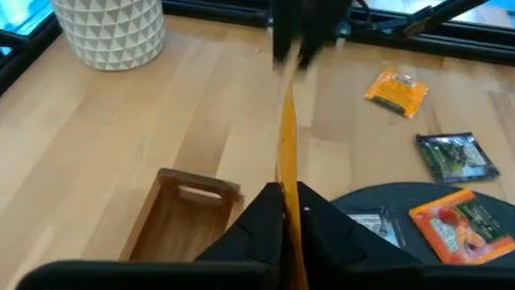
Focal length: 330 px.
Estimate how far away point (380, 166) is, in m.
0.36
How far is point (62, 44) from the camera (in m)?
0.47
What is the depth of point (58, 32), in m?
0.48
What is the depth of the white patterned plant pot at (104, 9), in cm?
39.5
